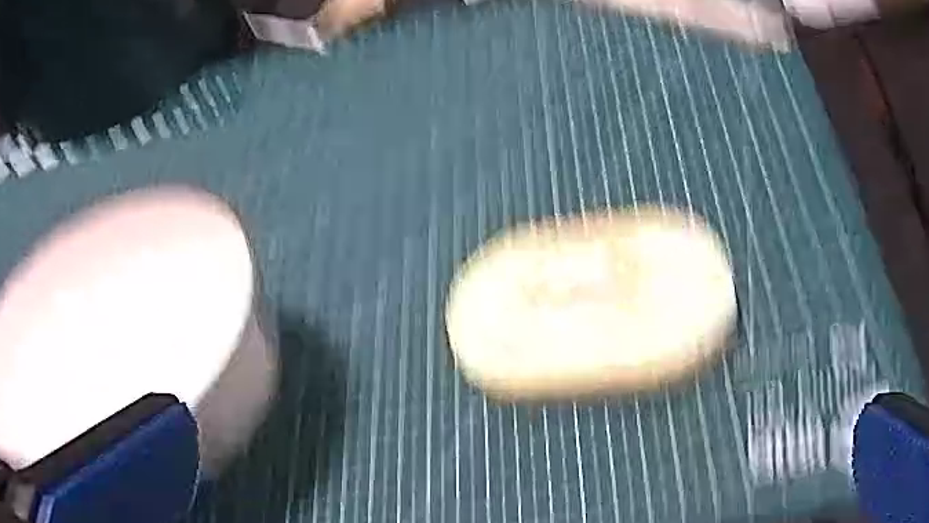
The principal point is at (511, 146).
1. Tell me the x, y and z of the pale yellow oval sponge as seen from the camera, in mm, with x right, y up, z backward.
(21, -45, -340)
